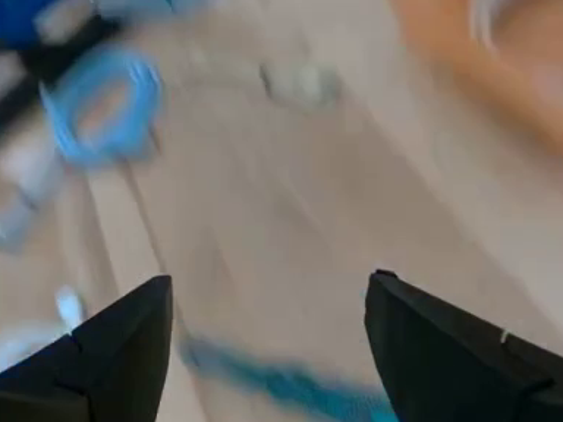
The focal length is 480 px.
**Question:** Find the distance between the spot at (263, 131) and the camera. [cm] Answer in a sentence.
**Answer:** The estimated depth of the spot at (263, 131) from the camera is 38.0 centimetres.

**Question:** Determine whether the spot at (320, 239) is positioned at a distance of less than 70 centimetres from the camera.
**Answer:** yes

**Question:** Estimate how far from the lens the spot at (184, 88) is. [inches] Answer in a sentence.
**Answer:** The distance between the lens and the spot at (184, 88) is 17.5 inches.

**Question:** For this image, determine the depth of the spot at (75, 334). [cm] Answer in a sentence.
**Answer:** From the viewpoint of this photo, the spot at (75, 334) is 7.1 centimetres away.

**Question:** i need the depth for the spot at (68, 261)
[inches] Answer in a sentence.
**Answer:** From the lens, the spot at (68, 261) is about 16.2 inches away.

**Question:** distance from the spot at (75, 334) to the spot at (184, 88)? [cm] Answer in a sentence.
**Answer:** A straight line from the spot at (75, 334) to the spot at (184, 88) would be 40.1 centimetres long.

